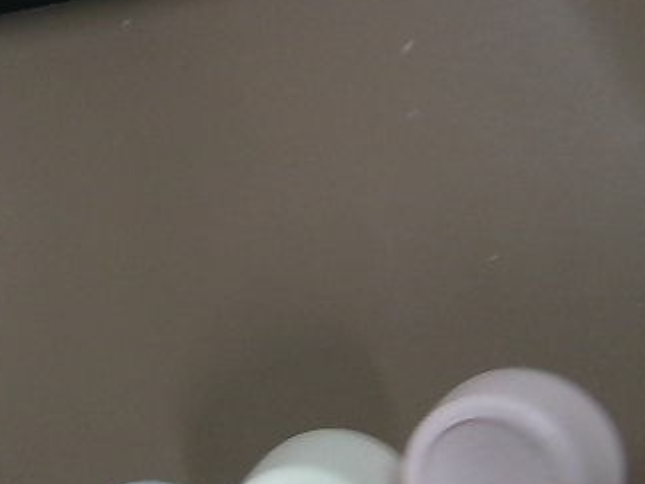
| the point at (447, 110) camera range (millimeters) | 515 |
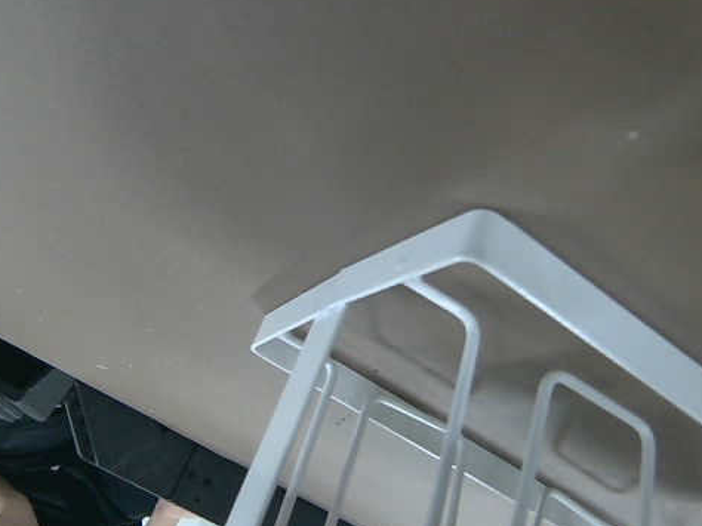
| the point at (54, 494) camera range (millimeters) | 1445 |
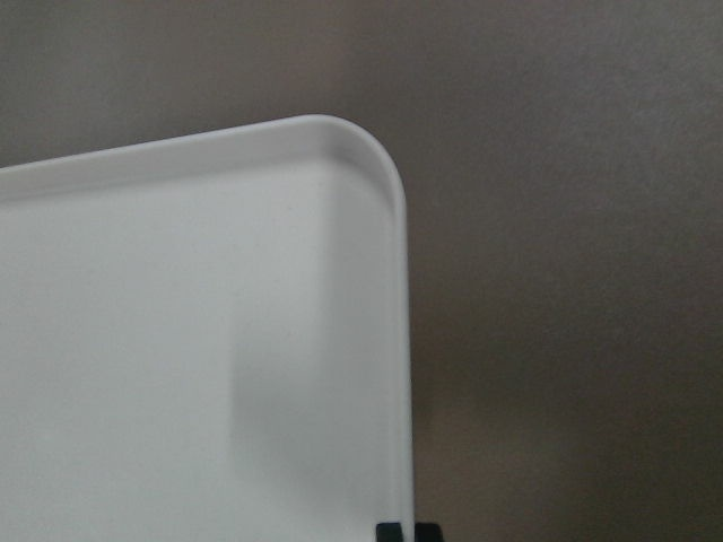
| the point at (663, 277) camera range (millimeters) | 193 |
